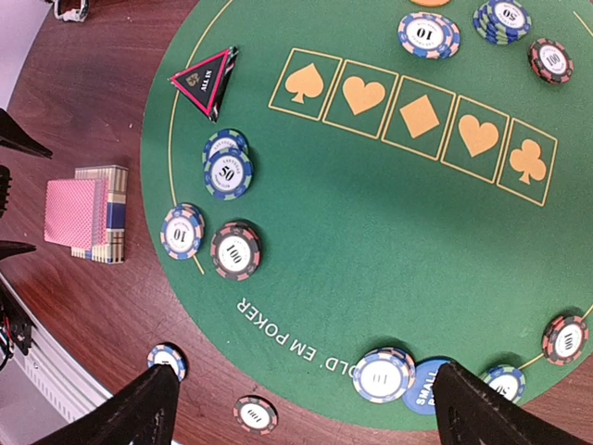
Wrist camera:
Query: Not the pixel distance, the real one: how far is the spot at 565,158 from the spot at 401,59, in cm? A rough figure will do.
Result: 15 cm.
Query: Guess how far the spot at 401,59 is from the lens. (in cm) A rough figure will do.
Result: 21 cm.
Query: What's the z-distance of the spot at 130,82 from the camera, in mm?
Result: 274 mm.
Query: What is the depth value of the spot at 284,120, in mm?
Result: 231 mm.
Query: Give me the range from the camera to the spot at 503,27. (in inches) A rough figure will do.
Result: 7 in.
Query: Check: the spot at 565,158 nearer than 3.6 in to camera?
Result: No.
